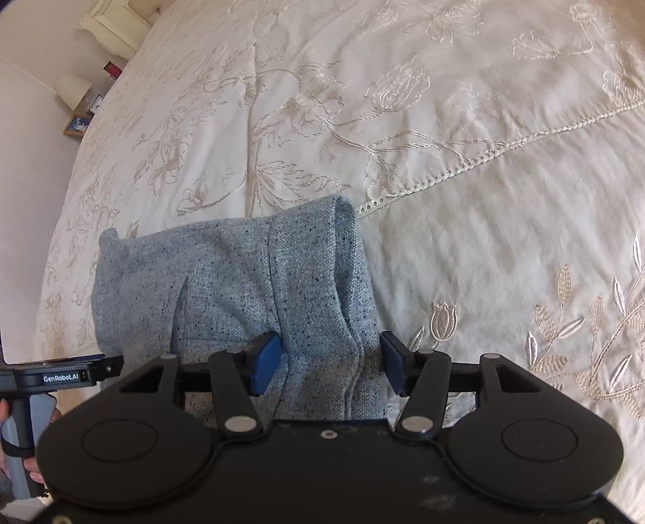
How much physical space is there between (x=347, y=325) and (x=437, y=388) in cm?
6.4

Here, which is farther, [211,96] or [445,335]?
[211,96]

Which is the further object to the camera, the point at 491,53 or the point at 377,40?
the point at 377,40

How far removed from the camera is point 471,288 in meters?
0.134

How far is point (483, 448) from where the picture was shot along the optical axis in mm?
45

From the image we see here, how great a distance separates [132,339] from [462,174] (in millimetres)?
236

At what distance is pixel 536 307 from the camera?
116 millimetres

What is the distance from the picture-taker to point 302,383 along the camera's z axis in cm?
13.4

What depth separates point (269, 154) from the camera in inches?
9.01

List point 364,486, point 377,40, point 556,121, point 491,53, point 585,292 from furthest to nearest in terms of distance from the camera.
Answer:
point 377,40 → point 491,53 → point 556,121 → point 585,292 → point 364,486

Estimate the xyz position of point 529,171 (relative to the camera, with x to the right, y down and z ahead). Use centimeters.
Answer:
(11.1, -5.2, 13.5)

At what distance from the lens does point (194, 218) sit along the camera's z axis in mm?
249

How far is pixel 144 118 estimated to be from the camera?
0.443 metres

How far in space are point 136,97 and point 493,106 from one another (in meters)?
0.831

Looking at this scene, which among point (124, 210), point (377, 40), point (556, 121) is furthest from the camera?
point (124, 210)

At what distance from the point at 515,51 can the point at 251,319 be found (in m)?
0.271

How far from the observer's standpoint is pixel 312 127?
0.218m

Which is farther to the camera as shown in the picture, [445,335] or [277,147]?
[277,147]

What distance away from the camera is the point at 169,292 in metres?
0.167

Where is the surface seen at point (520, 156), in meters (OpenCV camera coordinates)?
(0.109, -0.062, 0.141)

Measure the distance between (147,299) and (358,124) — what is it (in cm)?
19.1

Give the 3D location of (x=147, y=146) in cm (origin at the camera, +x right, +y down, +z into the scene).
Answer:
(-27.9, -18.0, 36.9)

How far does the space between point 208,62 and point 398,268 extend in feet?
1.524
